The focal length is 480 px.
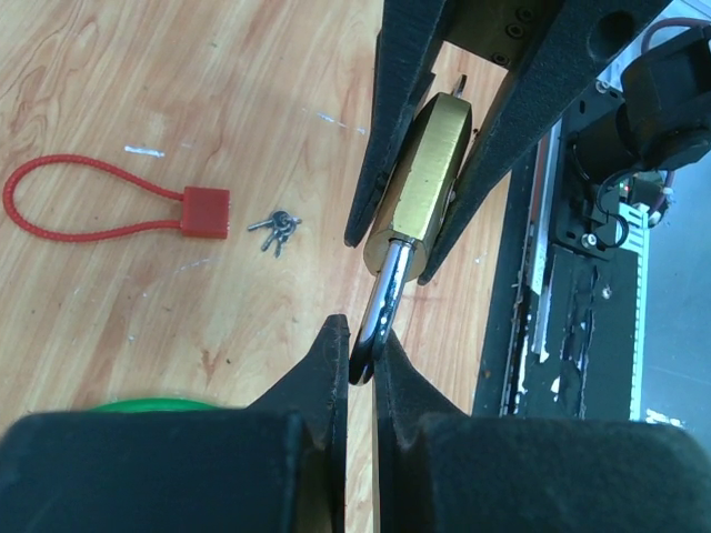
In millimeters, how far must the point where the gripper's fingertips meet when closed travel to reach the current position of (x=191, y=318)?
213

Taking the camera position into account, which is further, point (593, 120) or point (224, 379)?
point (593, 120)

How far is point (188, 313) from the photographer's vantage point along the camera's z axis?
0.328m

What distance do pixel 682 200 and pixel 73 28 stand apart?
59.2cm

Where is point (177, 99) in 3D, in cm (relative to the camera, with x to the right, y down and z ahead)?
(-13.4, -12.5, 36.2)

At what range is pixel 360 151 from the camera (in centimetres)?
40.2

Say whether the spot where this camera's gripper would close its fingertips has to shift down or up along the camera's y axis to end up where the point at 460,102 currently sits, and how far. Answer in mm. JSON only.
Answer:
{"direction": "up", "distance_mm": 61}

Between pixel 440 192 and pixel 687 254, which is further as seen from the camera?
pixel 687 254

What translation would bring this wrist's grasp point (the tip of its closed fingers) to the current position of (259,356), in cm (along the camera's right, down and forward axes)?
(-6.9, 4.3, 18.7)

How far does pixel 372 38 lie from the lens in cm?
43.4

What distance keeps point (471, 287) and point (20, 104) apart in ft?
1.171

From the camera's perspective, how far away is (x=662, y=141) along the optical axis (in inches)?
14.58

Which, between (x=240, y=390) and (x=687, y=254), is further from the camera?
(x=687, y=254)

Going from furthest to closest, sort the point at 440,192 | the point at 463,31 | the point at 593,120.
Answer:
the point at 593,120 → the point at 463,31 → the point at 440,192

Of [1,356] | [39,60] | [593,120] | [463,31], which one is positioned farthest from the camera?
[593,120]

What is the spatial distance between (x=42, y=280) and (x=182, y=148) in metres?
0.129

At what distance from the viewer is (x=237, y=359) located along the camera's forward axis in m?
0.331

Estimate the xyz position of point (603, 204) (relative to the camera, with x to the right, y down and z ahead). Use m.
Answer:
(0.240, -0.059, 0.457)

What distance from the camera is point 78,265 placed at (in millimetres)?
315

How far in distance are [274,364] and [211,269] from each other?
3.18 inches

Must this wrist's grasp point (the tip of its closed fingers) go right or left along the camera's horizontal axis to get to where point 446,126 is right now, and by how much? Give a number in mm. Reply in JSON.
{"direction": "right", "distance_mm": 20}

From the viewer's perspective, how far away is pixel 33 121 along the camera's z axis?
0.327 meters

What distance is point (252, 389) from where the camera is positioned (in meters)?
0.330

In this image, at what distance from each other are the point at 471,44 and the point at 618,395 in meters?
0.378

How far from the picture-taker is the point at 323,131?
39.5 centimetres

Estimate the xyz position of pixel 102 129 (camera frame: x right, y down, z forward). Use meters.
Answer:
(-0.178, -0.097, 0.340)

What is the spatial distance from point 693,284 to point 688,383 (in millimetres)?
104
